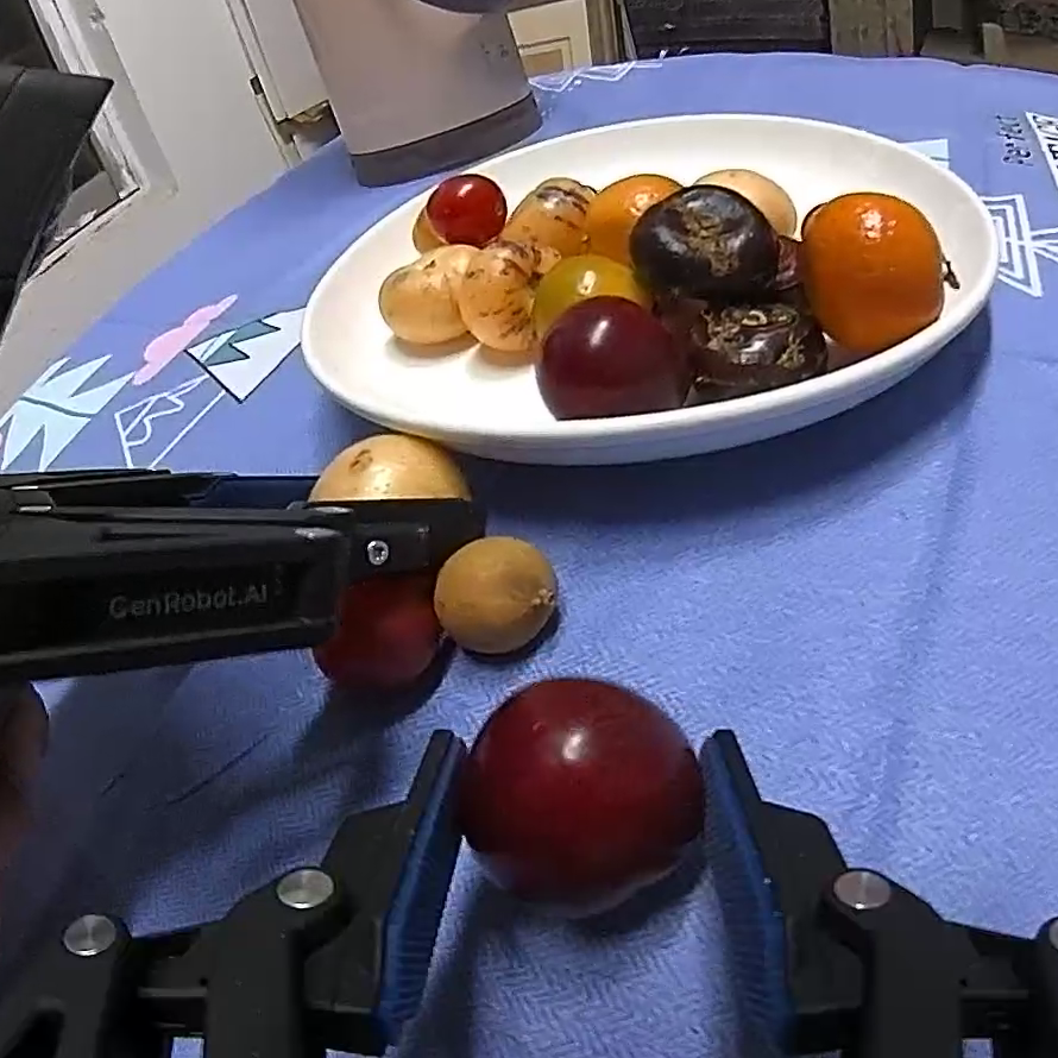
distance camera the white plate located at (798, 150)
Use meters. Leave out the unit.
0.289
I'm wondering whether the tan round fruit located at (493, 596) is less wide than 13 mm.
no
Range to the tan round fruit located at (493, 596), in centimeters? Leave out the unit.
16.2
